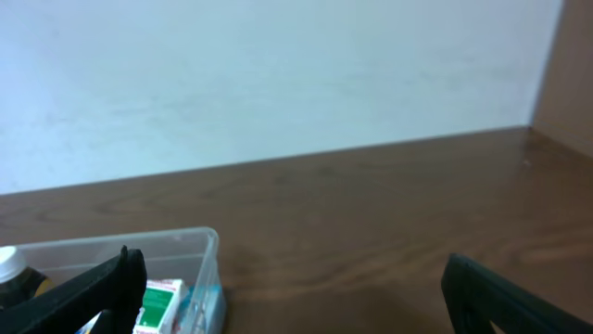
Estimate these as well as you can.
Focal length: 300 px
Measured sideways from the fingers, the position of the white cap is 26.2 centimeters left.
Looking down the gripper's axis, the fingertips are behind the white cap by 14.3 centimeters.
